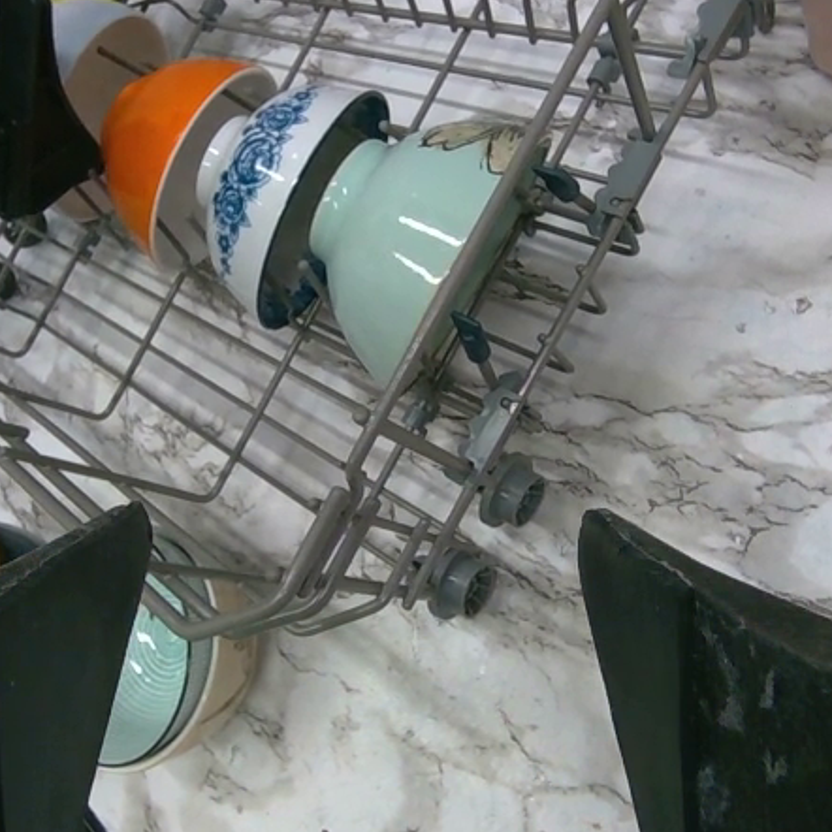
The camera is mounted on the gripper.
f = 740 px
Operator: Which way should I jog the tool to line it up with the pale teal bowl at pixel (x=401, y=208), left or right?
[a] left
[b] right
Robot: [b]
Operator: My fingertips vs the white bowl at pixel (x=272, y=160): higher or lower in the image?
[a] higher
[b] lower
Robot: [b]
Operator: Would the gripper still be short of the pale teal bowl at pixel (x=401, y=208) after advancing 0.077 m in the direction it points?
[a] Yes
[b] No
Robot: [a]
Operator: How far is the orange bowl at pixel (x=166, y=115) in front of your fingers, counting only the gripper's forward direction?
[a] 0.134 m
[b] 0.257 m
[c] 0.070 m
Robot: [b]
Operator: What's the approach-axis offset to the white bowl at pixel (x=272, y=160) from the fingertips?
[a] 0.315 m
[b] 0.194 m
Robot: [b]
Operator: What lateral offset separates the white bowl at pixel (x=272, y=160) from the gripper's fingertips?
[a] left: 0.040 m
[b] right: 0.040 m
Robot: [a]
